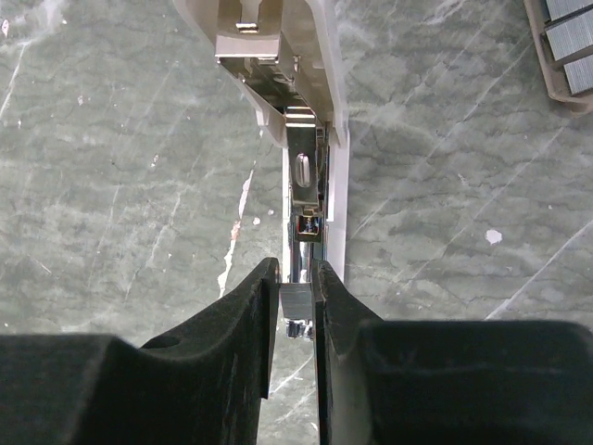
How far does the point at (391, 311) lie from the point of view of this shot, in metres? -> Roughly 0.199 metres.
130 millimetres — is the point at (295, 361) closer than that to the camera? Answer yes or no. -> No
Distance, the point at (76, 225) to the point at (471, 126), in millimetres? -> About 205 millimetres apart.
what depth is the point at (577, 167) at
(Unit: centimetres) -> 16.7 centimetres from the camera.
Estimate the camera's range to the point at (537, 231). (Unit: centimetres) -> It's 17.7 centimetres away.
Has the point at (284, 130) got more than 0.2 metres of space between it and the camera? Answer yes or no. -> No
